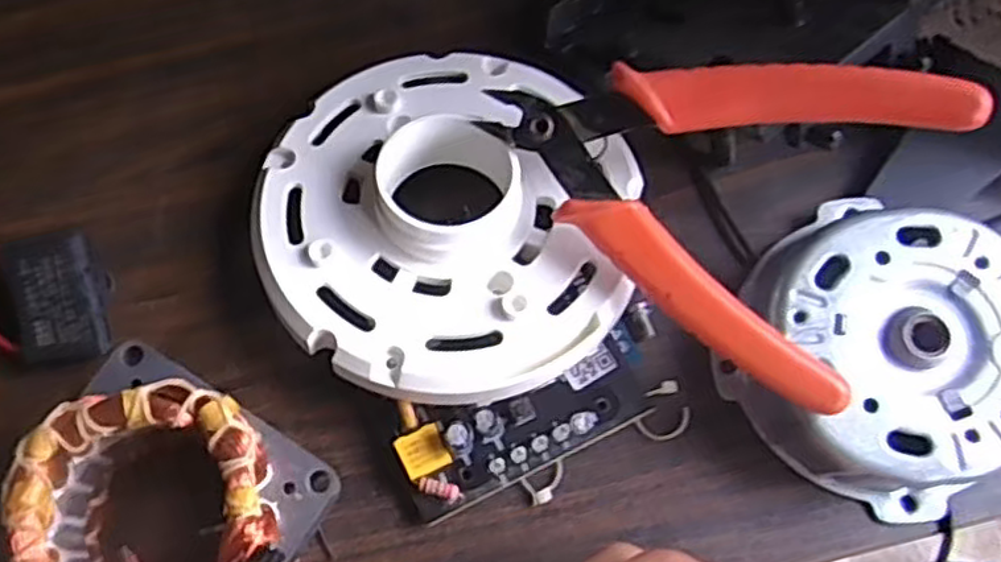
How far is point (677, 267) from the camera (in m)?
0.221
